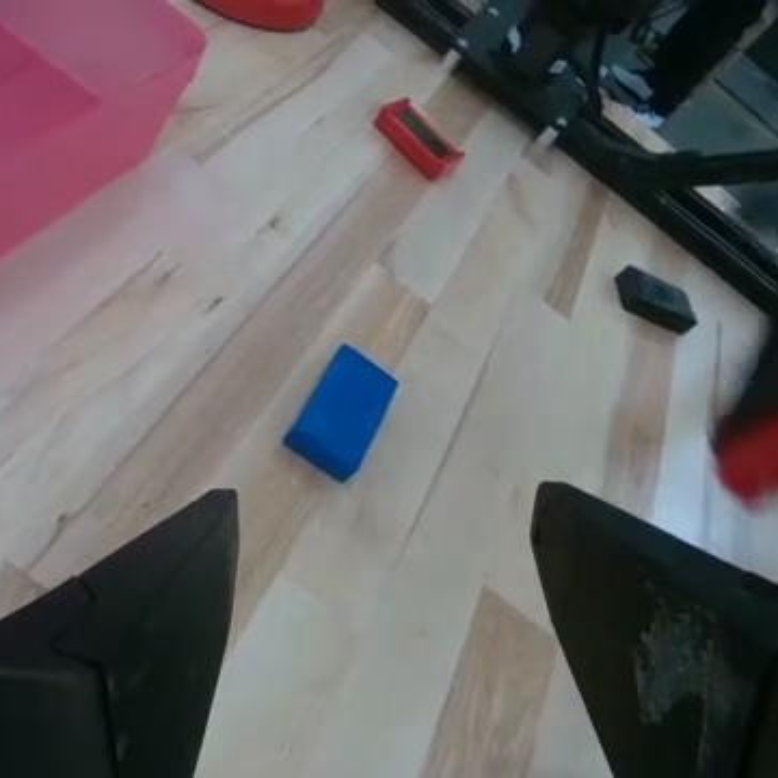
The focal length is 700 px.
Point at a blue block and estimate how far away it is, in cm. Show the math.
Pixel: (338, 422)
Opposite edges: (312, 395), (375, 432)
Span in the image = √((375 − 312)² + (432 − 395)²) = 73 px
True span ≈ 3.5 cm
Distance from the camera = focal length × true span ÷ span in the image = 700 × 3.5 ÷ 73 = 33.6 cm
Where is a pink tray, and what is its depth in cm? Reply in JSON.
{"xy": [7, 96], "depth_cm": 35.9}
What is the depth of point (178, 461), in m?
0.297
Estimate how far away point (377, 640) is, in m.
0.296
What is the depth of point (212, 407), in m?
0.318
